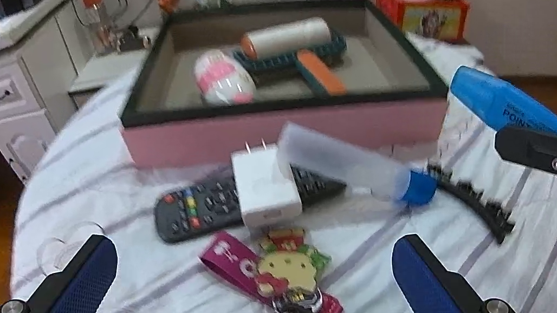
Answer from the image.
I'd like to know the distance between the pink box at 393,100 and the white charger at 266,189. Answer in centimeters. Digits only. 12.4
Depth of the remote at 203,208 from the viewer, in centimeters? Digits only. 23.9
Quick check: width of the white charger at 266,189, in centimeters? Digits only. 3.9
